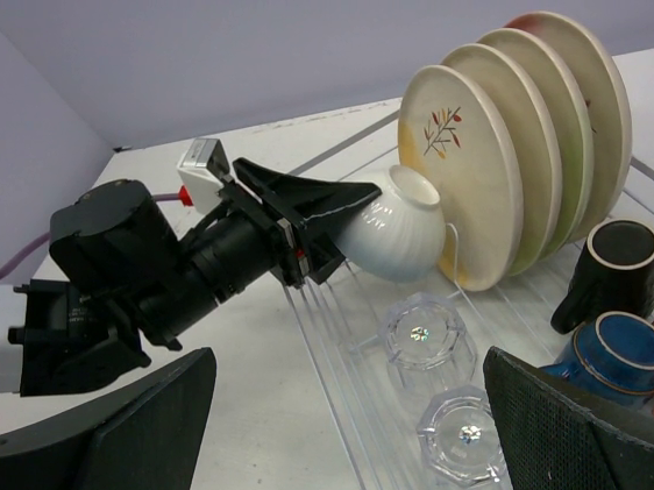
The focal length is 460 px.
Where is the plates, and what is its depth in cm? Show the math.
Pixel: (516, 140)
Edges: (482, 43), (544, 245)
Apparent size = √((544 - 482)² + (245 - 43)²) = 211 px
True size ≈ 16.8 cm
Depth = focal length × true size / apparent size = 460 × 16.8 / 211 = 36.6 cm
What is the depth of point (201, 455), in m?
0.49
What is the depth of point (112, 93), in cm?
88.7
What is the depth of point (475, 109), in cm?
35.7
